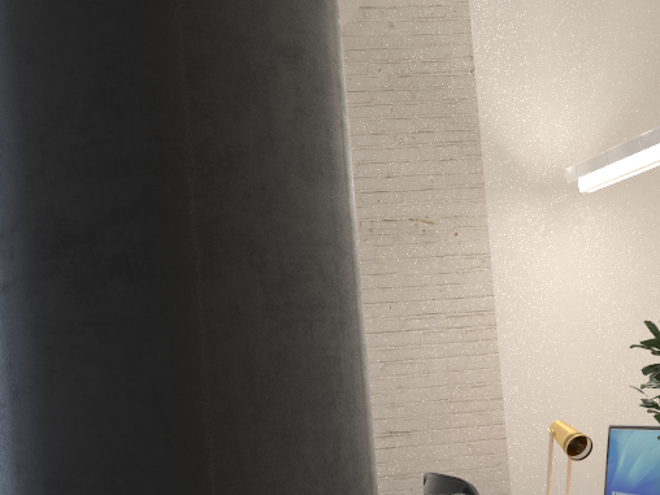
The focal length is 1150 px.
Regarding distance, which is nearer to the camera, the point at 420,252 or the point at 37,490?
the point at 37,490

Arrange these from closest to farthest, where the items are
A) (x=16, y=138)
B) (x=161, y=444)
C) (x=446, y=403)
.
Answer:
(x=161, y=444) → (x=16, y=138) → (x=446, y=403)

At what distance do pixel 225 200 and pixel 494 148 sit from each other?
17.0 feet

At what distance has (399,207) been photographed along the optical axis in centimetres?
623

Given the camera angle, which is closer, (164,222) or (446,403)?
(164,222)

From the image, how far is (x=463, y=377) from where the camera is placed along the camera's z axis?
619 cm

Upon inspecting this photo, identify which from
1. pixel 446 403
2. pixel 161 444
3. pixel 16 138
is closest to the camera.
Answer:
pixel 161 444

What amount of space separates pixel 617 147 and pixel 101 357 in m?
4.64

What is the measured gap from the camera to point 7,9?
1409 mm

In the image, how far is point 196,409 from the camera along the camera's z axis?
4.30 feet

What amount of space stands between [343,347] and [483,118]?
5106 millimetres

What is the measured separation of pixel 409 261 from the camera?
6.20 meters

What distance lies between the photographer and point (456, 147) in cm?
636

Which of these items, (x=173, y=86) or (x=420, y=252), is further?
(x=420, y=252)

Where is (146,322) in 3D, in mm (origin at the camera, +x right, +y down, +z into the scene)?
(-212, 87, 1317)

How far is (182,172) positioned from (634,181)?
557 cm

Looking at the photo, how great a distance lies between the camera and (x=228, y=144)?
1367 millimetres

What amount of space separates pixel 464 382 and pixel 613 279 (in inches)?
40.8

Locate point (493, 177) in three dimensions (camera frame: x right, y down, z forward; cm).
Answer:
(88, -37, 639)

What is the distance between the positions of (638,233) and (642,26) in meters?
1.17

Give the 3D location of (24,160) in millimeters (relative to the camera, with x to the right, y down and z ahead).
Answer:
(-369, -106, 1379)

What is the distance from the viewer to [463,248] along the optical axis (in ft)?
20.6

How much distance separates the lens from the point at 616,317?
6458 millimetres
